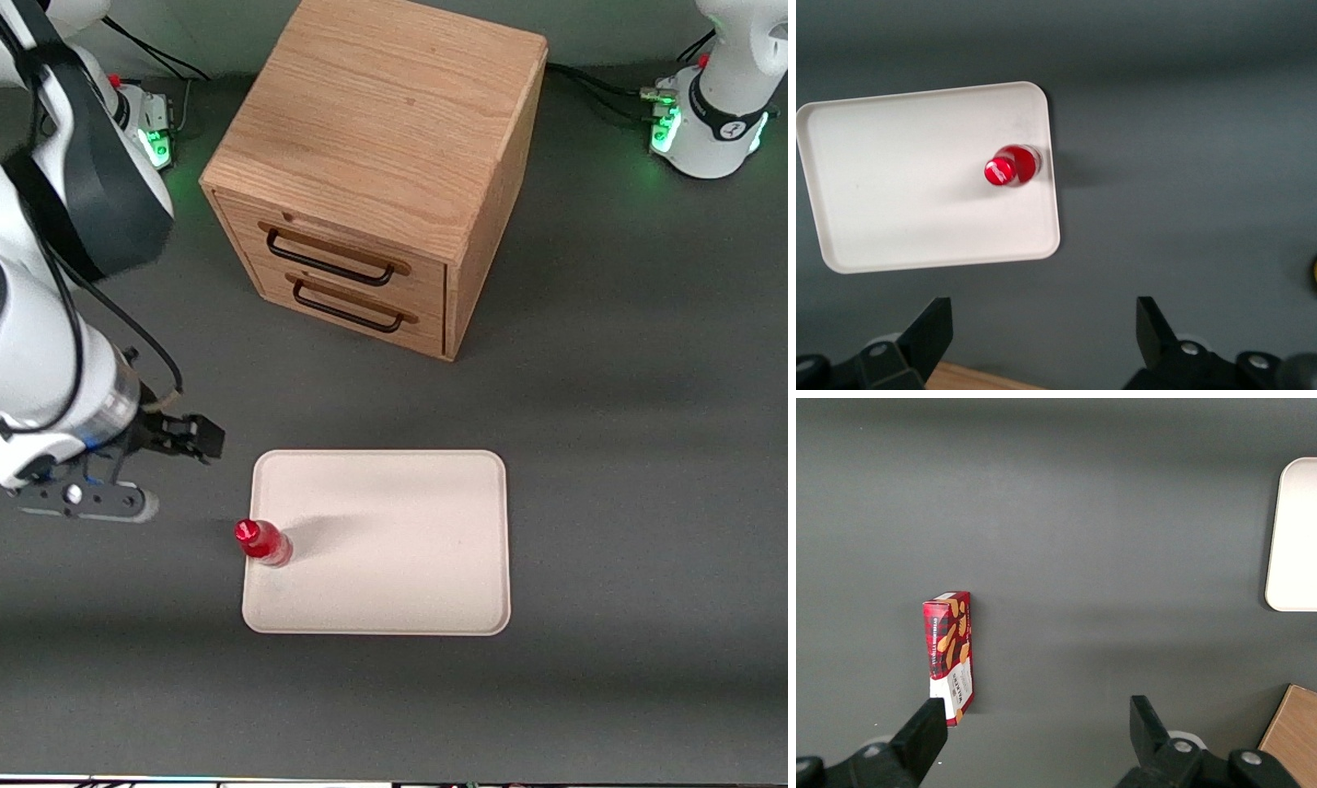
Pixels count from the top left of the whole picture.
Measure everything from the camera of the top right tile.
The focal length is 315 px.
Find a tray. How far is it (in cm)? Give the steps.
Pixel: (903, 187)
Edges: (808, 193), (1054, 167)
Size in the image = sqrt((1054 - 808)^2 + (193 - 167)^2) = 247 px
Physical size: about 38.2 cm
Distance from the camera = focal length * physical size / size in the image = 315 * 38.2 / 247 = 48.7 cm
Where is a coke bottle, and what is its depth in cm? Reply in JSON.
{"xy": [1012, 168], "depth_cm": 30.5}
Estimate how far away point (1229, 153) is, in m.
0.467
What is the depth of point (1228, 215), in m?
0.482
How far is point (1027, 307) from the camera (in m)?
0.509
